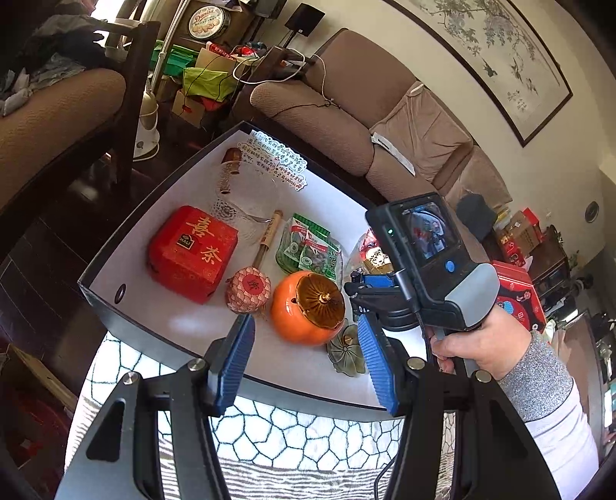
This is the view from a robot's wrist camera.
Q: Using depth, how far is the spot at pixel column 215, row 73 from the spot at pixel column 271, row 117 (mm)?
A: It comes to 393mm.
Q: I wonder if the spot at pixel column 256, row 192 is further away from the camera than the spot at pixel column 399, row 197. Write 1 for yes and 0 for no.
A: 0
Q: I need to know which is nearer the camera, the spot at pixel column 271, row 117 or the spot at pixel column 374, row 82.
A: The spot at pixel column 271, row 117 is nearer the lens.
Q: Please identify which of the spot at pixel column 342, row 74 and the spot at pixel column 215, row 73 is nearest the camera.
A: Should be the spot at pixel column 215, row 73.
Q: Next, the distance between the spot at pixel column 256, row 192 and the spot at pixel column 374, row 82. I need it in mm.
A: About 1269mm apart.
